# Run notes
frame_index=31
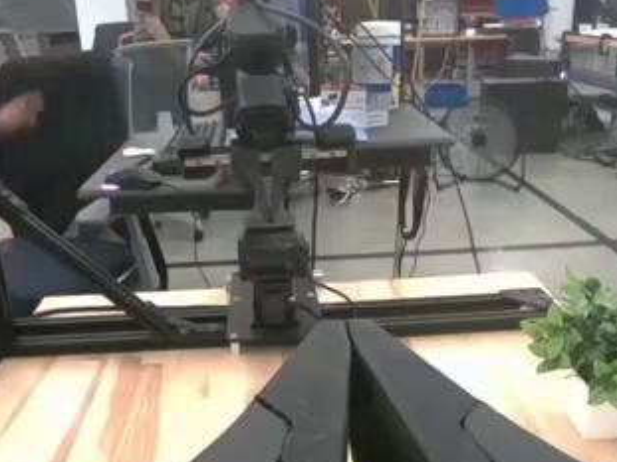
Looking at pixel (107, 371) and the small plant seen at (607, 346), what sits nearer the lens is the small plant seen at (607, 346).
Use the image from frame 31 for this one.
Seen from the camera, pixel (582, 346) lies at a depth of 0.610 meters.
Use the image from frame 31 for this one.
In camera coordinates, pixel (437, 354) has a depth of 0.814 meters.
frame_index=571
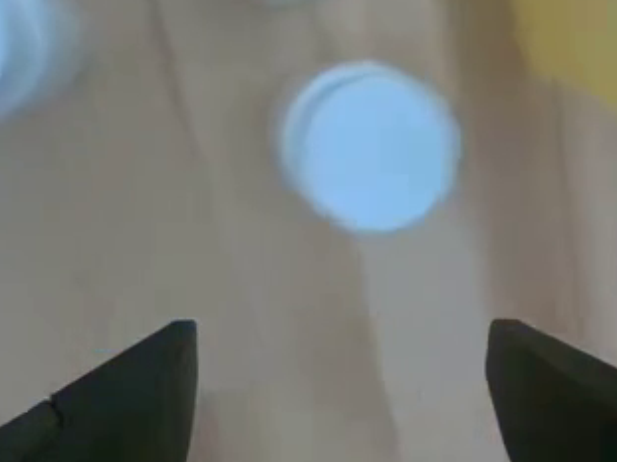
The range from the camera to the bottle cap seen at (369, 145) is 0.143 meters.
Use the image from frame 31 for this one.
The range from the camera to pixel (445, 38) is 4.411 meters.
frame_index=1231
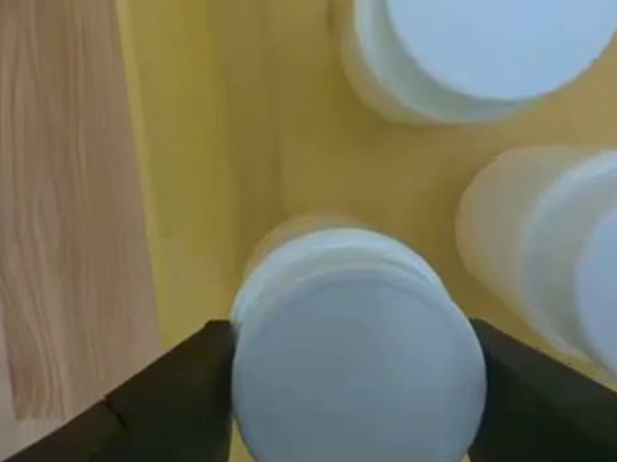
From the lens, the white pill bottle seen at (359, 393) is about 0.090 meters away.
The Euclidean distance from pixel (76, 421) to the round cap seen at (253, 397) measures 0.028 meters.
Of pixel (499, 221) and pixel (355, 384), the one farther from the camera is pixel (499, 221).
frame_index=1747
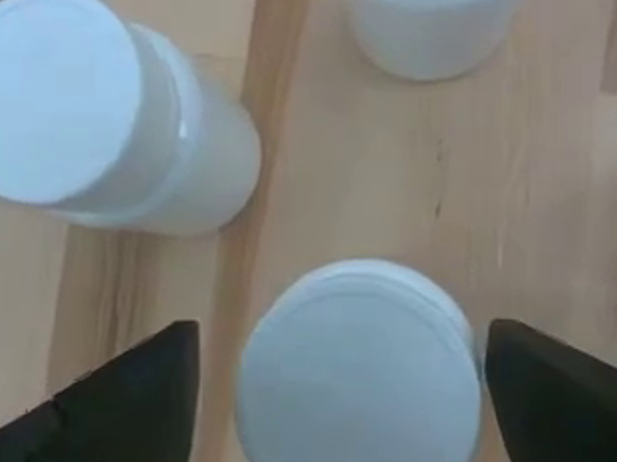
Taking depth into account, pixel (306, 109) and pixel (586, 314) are 0.084 meters apart.
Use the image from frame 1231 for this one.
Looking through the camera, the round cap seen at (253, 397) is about 0.090 meters away.
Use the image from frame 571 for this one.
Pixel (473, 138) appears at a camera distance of 0.219 meters.
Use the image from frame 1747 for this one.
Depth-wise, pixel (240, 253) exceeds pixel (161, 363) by 0.081 meters.
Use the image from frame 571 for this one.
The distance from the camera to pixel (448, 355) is 0.239 meters.
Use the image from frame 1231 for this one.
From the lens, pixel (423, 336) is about 0.089 meters away.
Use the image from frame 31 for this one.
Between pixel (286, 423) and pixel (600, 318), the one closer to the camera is pixel (286, 423).
